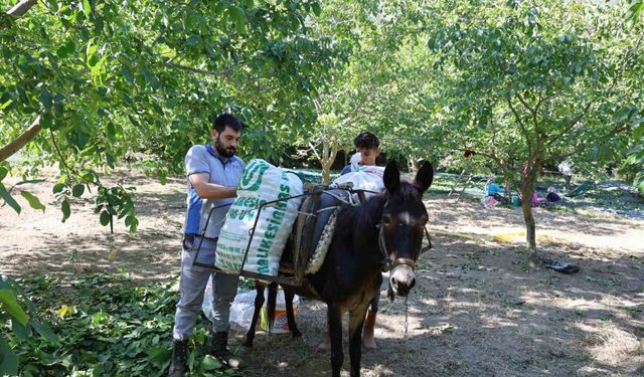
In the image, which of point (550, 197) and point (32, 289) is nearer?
point (32, 289)

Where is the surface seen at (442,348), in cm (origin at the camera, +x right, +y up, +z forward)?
(109, -146, 436)

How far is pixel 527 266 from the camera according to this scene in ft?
25.4

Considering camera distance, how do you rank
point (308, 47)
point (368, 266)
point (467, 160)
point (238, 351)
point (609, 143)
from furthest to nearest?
point (467, 160)
point (609, 143)
point (308, 47)
point (238, 351)
point (368, 266)

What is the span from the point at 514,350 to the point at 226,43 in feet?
13.0

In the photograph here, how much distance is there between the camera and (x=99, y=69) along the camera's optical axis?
3182 millimetres

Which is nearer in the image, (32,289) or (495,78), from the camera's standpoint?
(32,289)

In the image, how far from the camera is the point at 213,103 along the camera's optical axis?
4.54m

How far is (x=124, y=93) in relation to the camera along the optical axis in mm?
3361

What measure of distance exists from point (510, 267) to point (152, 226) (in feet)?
22.8

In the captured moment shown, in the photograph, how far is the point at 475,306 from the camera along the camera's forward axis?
18.4 feet

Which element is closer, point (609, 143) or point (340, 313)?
point (340, 313)

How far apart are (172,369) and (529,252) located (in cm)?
636

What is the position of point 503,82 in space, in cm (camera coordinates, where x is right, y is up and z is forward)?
(254, 148, 670)

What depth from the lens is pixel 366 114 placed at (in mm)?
11727

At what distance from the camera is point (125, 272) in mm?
6234

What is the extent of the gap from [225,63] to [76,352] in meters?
3.40

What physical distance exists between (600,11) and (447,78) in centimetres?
313

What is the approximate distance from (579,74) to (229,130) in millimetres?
4733

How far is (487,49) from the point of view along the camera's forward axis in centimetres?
645

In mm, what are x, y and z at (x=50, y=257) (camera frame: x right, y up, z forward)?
(-4051, -1037, 7156)

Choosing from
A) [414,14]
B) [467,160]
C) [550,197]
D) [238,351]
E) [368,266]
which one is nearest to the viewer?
[368,266]

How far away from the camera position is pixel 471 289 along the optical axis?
20.9 feet
